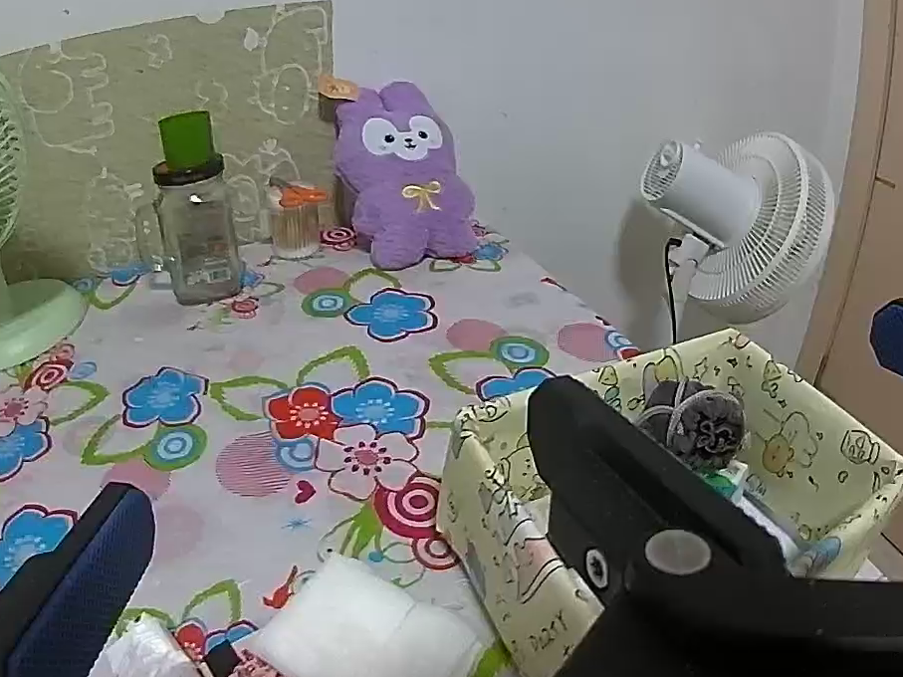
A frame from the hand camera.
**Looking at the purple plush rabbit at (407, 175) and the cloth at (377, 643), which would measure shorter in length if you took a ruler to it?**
the cloth

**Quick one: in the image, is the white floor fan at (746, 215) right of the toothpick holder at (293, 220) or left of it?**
right

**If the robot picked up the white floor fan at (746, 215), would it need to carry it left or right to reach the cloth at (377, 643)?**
left

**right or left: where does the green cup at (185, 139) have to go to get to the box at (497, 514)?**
right

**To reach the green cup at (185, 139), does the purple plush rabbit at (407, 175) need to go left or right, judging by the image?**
left

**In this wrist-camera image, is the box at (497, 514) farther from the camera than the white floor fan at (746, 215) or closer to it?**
closer

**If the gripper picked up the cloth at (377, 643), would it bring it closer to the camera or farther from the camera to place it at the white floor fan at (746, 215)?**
farther

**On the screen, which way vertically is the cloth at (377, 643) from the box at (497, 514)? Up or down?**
down

